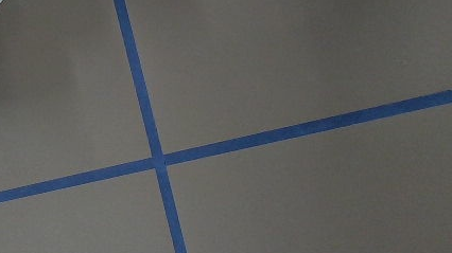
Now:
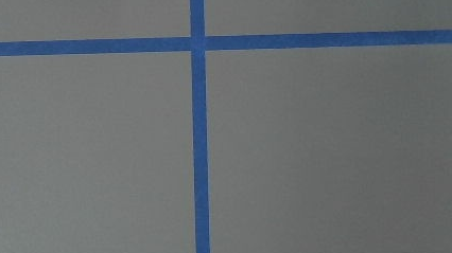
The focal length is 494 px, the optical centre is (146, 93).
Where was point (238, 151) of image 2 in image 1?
[211, 244]
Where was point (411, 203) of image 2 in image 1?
out of view
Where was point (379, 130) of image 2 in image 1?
[329, 207]
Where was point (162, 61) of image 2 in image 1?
[135, 181]
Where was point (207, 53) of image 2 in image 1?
[168, 167]
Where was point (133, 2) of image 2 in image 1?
[103, 139]
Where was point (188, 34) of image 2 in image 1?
[149, 155]
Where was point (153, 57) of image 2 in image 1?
[127, 179]
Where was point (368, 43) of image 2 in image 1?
[300, 134]
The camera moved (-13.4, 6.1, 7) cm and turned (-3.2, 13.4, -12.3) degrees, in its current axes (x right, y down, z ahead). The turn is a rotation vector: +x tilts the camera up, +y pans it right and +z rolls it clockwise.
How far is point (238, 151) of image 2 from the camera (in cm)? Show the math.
In image 1: (211, 244)
Lens distortion: small
Corrected for the turn = (211, 244) rotated by (3.2, -13.4, 12.3) degrees = (65, 213)
Shift in x = 65 - 238 = -173 px
Pixels from centre = 65 - 146 = -81 px
Depth = (focal length * move right - pixels from centre * move ahead) / shift = (494 * (-13.4) - (-81) * 7) / (-173) = (-6619.6 - (-567)) / (-173) = -6052.6 / (-173) = 35.0 cm
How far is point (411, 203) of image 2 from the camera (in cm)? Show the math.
In image 1: out of view, so can't triangulate
Depth ~ 35.0 cm
